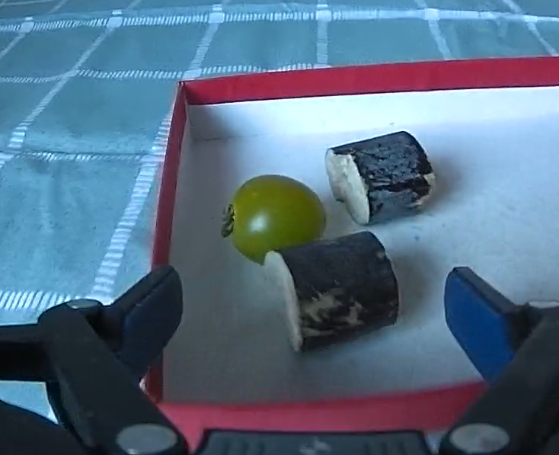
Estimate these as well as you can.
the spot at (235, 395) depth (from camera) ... 174 mm
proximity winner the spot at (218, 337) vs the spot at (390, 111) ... the spot at (218, 337)
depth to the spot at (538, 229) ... 224 mm
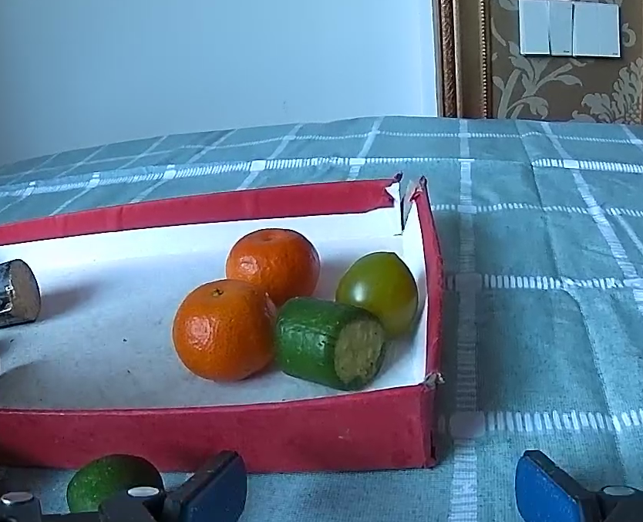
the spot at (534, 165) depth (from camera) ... 437 mm
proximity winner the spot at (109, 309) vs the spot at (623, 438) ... the spot at (623, 438)
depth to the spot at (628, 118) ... 821 mm
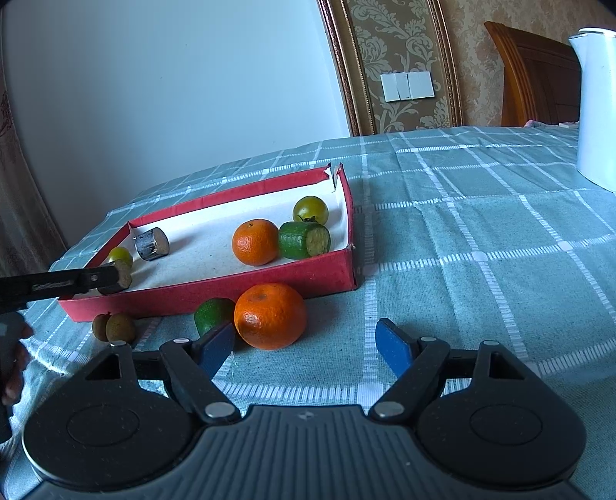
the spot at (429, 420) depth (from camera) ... 50 mm
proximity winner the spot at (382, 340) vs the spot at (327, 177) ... the spot at (382, 340)
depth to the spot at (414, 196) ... 294 mm
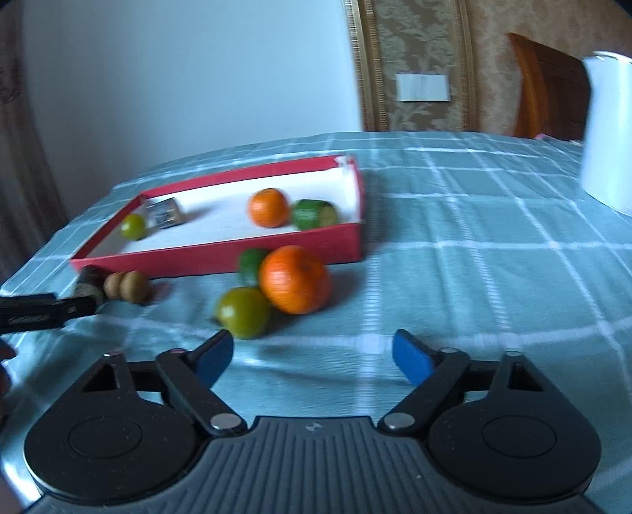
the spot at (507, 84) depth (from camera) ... 764 mm
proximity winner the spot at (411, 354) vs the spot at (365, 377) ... the spot at (411, 354)
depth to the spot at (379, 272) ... 215 mm
